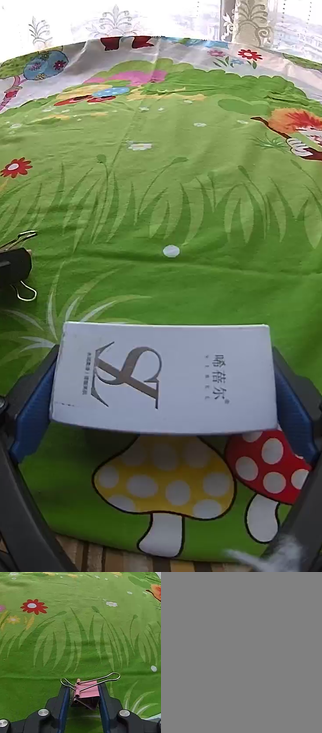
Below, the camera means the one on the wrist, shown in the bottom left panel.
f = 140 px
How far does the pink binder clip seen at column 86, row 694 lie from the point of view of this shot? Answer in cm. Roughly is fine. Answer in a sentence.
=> The pink binder clip seen at column 86, row 694 lies at roughly 11cm from the camera.
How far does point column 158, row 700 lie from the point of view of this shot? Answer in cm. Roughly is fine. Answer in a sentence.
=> Point column 158, row 700 lies at roughly 14cm from the camera.
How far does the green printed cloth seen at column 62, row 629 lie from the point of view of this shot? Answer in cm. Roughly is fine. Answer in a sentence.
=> The green printed cloth seen at column 62, row 629 lies at roughly 17cm from the camera.
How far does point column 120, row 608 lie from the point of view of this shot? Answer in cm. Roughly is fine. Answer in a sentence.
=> Point column 120, row 608 lies at roughly 22cm from the camera.
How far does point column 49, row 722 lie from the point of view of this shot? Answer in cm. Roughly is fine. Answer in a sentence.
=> Point column 49, row 722 lies at roughly 7cm from the camera.
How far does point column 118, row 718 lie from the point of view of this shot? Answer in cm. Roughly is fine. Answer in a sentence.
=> Point column 118, row 718 lies at roughly 7cm from the camera.
